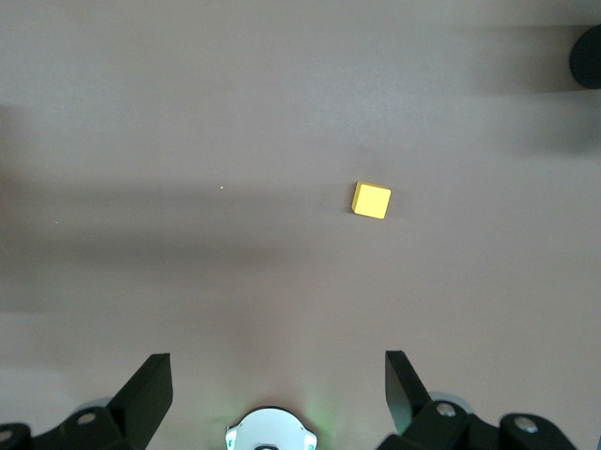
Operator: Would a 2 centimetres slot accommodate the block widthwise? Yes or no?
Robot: No
